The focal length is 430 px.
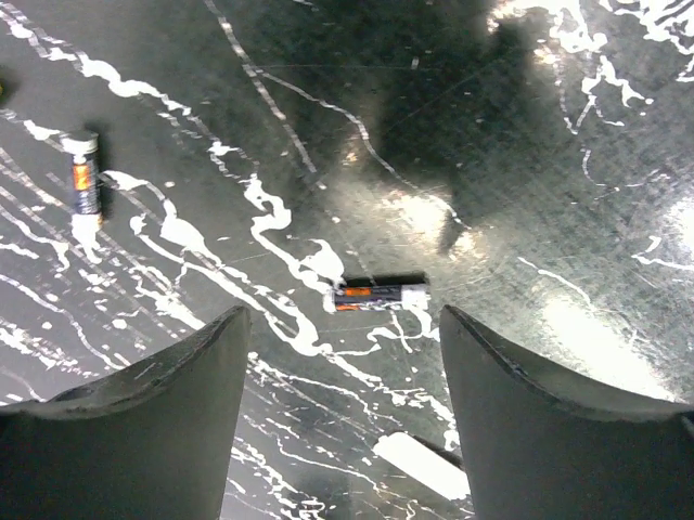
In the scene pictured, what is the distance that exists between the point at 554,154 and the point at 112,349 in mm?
239

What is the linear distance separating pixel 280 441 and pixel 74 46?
0.753 feet

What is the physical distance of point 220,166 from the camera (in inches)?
6.13

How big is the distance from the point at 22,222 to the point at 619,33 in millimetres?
237

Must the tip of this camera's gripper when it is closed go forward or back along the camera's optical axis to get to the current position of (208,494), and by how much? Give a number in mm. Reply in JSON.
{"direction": "back", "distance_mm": 44}

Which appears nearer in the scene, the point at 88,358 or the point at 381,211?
the point at 381,211

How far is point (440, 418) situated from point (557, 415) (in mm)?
172

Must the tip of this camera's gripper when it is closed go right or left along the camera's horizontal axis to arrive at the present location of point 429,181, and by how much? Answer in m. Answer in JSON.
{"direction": "right", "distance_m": 0.029}

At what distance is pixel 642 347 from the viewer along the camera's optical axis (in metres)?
0.175

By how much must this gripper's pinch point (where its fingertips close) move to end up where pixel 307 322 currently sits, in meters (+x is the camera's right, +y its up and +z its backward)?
(-0.019, -0.007, -0.049)

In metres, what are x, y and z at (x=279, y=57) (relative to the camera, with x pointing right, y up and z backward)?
(-0.022, 0.063, -0.130)

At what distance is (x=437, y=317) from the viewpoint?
184 mm

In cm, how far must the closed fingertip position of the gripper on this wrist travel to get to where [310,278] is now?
3.8

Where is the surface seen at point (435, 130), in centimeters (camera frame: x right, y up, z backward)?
(2.7, 4.3, -13.6)

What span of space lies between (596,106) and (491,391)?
9.0 centimetres

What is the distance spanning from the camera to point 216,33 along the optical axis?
0.420 feet

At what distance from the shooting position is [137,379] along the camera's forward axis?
0.085 meters

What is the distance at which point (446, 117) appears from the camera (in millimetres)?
132

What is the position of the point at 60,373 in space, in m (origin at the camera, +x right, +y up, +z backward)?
(-0.181, -0.068, -0.261)

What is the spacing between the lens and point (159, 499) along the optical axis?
0.079 m

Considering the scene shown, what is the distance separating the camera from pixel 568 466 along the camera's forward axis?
0.063m

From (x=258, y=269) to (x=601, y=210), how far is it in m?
0.132

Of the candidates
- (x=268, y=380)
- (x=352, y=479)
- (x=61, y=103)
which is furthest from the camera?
(x=352, y=479)

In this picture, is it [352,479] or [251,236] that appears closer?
[251,236]

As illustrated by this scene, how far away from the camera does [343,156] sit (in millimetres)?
146

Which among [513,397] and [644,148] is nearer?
[513,397]

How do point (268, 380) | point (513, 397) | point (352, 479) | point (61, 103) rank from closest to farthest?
1. point (513, 397)
2. point (61, 103)
3. point (268, 380)
4. point (352, 479)
